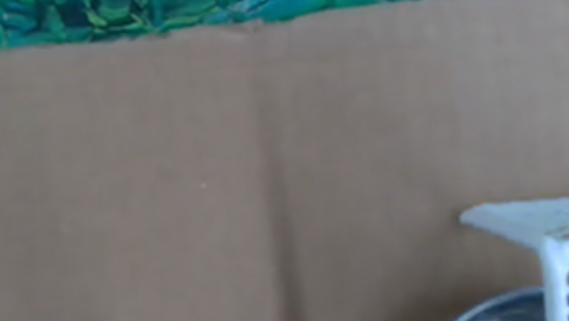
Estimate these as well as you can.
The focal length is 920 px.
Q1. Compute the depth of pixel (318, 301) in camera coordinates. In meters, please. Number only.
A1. 0.287

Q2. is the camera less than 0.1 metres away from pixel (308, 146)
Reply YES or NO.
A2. NO.

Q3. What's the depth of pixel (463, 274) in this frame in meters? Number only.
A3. 0.293

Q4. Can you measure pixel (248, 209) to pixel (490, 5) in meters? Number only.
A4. 0.096

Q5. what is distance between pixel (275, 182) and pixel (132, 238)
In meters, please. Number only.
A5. 0.047

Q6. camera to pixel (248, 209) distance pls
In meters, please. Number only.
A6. 0.282

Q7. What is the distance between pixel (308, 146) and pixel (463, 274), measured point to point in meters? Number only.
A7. 0.063

